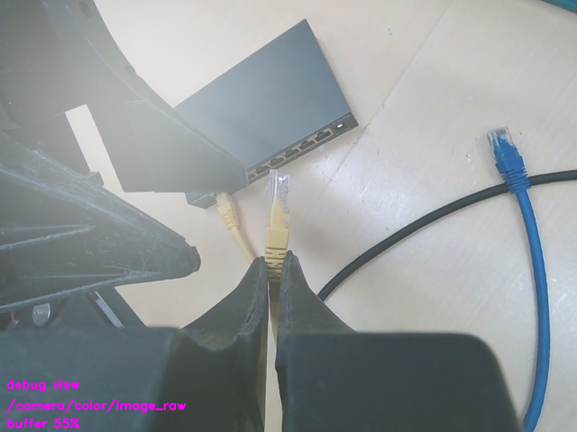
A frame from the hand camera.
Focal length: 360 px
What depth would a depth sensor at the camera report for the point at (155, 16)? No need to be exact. I'd say 16 in.
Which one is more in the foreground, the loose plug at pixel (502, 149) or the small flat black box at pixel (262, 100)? Looks like the loose plug.
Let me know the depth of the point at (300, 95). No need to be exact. 11 in, roughly.
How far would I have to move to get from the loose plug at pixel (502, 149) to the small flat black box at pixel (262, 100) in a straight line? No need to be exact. My estimate is 7 in.
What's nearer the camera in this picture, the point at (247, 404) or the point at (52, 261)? The point at (247, 404), by the look of it.
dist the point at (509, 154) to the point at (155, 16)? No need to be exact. Best guess: 16 in.
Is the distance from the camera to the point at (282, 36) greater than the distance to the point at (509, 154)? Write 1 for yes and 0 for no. 1
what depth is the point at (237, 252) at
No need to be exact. The camera is 12 in from the point at (237, 252).
